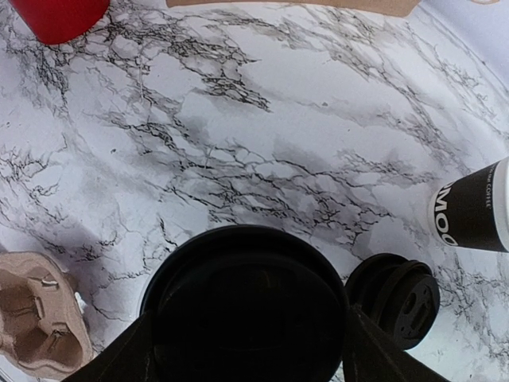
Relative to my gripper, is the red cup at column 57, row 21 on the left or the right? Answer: I'm going with left.
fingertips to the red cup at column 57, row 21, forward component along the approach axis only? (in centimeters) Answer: About 19.7 cm along the axis.
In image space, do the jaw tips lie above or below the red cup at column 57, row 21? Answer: In the picture, the jaw tips are below the red cup at column 57, row 21.
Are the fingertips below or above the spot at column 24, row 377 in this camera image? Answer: The fingertips appear above the spot at column 24, row 377 in the camera image.
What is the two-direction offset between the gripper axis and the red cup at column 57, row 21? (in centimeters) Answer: It's 19.9 cm to the left and 15.6 cm up in the gripper's frame.
